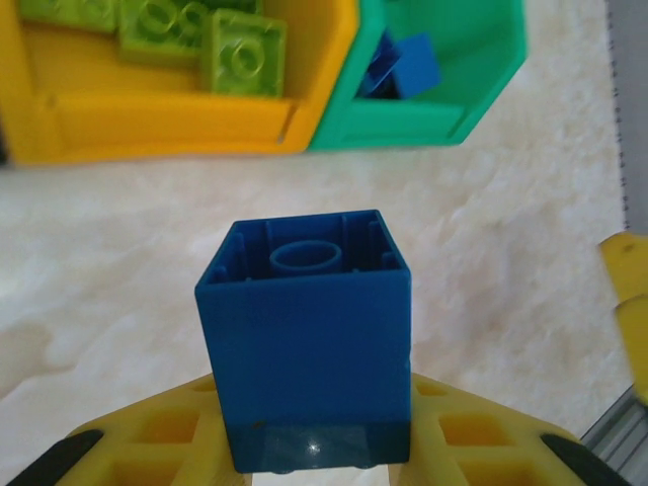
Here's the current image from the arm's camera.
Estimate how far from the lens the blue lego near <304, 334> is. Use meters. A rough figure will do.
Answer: 0.07 meters
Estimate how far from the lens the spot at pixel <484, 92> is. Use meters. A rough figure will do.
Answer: 0.23 meters
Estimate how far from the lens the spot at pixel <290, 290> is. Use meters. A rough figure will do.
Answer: 0.06 meters
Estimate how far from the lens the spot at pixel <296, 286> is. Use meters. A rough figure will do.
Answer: 0.06 meters
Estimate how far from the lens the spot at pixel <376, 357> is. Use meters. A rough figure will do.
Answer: 0.07 meters
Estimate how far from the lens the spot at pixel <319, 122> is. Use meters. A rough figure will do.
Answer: 0.19 meters
